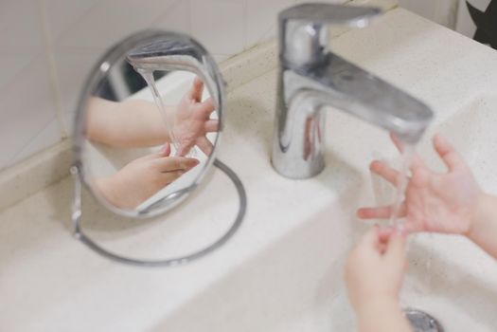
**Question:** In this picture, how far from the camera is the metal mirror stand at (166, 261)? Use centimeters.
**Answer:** Depth: 91.5 cm.

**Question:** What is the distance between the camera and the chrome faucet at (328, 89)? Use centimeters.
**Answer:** Roughly 89.7 cm from the viewpoint.

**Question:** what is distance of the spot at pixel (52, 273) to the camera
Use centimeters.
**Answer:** Approximately 90.8 cm.

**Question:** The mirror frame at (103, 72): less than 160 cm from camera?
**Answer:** Yes

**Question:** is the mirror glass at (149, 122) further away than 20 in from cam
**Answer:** Yes

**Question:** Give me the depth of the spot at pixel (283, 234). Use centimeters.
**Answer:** Looks like 94.3 cm.

